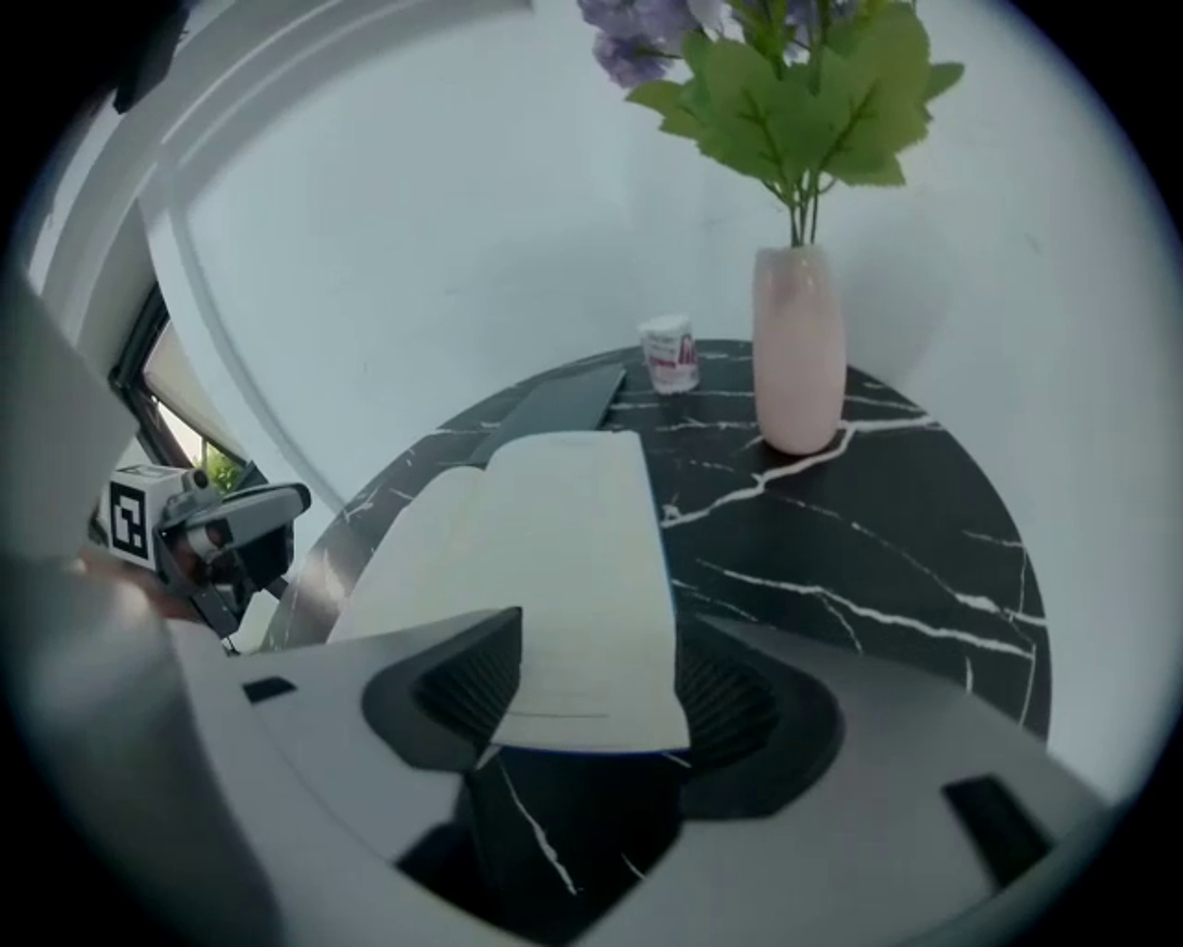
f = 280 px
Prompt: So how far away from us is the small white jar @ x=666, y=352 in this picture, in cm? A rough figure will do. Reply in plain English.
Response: The distance between the lens and the small white jar @ x=666, y=352 is 26 centimetres.

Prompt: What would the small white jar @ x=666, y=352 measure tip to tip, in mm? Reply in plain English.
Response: Lengthwise, the small white jar @ x=666, y=352 comes in at around 79 millimetres.

